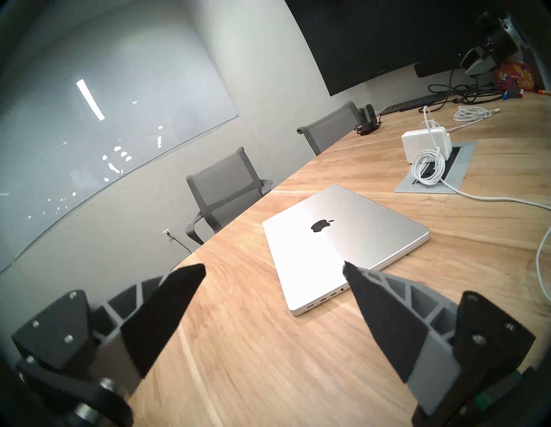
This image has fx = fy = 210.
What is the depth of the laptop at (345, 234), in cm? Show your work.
Actual size ≈ 22.0 cm
Endpoints: (276, 271), (391, 210)
Apparent size = √((391 − 276)² + (271 − 210)²) = 130 px
Depth = focal length × actual size / apparent size = 210 × 22.0 / 130 = 35.5 cm
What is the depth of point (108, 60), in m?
1.726
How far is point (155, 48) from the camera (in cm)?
195.1
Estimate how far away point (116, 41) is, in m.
1.729
